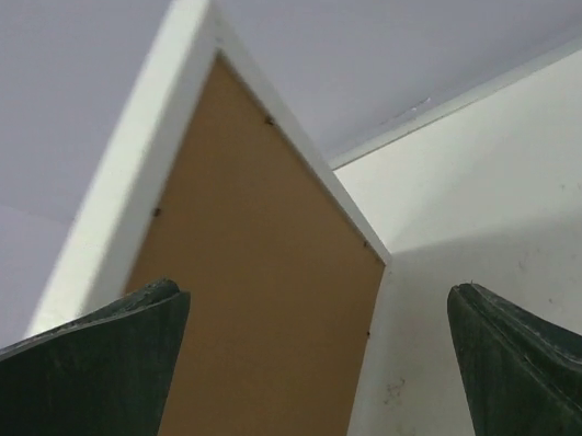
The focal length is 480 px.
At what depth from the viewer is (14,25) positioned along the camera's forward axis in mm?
569

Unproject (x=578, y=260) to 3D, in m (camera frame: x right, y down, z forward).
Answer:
(0.293, 0.043, 0.462)

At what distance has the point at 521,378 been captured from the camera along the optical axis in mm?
92

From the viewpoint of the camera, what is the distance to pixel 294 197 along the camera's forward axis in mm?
387

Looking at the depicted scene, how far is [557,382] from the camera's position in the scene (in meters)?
0.077

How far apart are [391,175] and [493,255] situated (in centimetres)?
20.2

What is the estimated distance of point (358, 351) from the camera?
0.548 metres

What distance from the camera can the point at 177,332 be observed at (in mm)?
143

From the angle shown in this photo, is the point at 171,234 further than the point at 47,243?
No

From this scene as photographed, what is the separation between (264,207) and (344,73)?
1.131 feet

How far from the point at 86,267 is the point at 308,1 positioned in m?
0.417

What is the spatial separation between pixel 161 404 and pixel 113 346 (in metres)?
0.037

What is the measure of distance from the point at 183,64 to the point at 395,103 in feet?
1.514

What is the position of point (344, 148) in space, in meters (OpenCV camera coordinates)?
(0.087, -0.111, 0.763)

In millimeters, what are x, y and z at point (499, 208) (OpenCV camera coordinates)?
(245, -11, 543)

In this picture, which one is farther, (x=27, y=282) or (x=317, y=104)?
(x=27, y=282)

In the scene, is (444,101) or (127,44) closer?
(127,44)

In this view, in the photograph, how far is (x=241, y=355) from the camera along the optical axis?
1.117 feet

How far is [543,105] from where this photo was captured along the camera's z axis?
55.6 centimetres

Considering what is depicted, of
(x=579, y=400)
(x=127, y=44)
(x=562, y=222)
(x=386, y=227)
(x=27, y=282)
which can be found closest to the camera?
(x=579, y=400)

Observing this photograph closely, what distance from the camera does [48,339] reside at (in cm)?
8.7

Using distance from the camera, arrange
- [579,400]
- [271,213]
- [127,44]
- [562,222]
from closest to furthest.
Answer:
[579,400] → [271,213] → [562,222] → [127,44]

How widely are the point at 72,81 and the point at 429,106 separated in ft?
1.588
